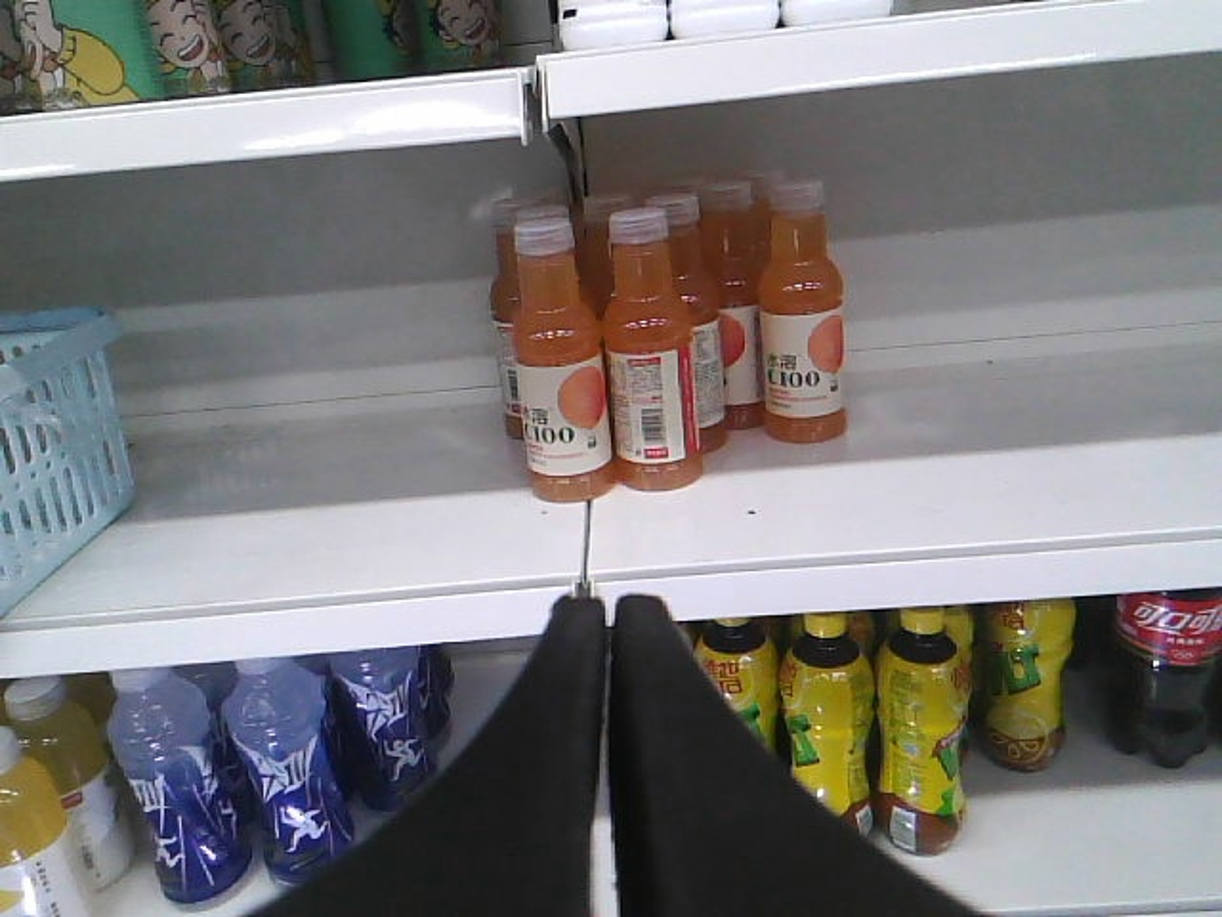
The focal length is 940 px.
The real-world length of the orange bottles at (650, 344) comes to approximately 8 inches.
The width of the orange bottles at (650, 344) is 2 inches.
Given the orange bottles at (650, 344) and the coke, the farther one from the lens is the coke.
The yellow-green bottles at (927, 734) appears at a camera distance of 27 inches.
